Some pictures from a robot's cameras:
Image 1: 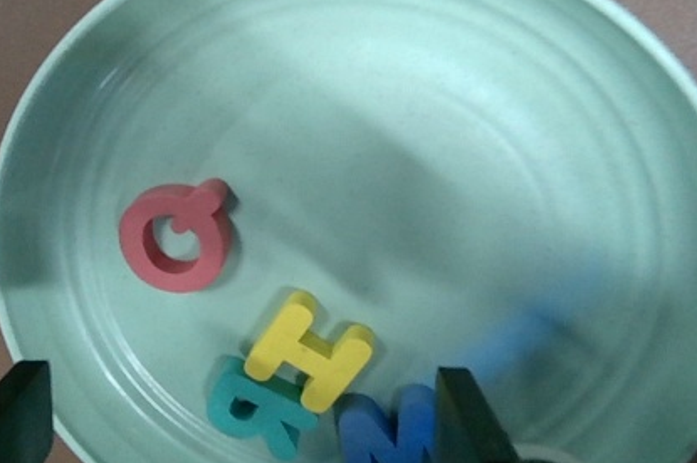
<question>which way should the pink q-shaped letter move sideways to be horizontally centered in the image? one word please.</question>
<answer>Right.</answer>
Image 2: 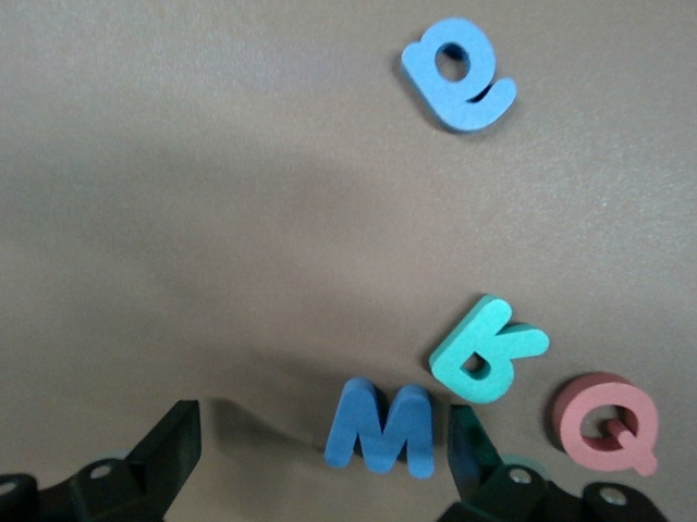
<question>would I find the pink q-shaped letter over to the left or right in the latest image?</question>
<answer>Right.</answer>
